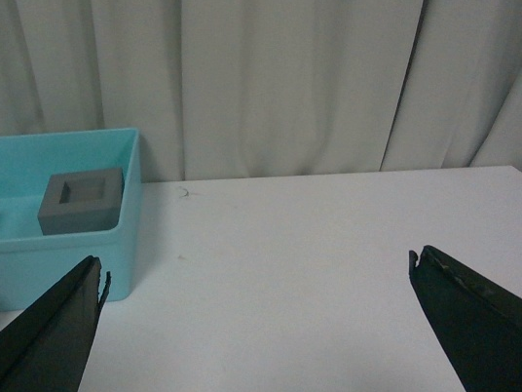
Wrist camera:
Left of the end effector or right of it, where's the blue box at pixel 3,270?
Easy: left.
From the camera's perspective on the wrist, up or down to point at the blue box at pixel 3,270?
Go down to aim at the blue box at pixel 3,270.
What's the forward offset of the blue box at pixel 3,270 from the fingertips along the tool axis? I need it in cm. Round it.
It's 20 cm.
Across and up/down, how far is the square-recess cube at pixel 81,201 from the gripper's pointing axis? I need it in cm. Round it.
In the gripper frame, pointing the fingers straight at the square-recess cube at pixel 81,201 calls for a shift of 16 cm to the left and 19 cm down.
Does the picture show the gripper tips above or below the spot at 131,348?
The gripper tips appear above the spot at 131,348 in the picture.
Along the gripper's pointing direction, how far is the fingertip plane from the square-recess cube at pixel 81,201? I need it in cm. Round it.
It's 30 cm.
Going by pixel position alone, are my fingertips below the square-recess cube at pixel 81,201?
Yes.
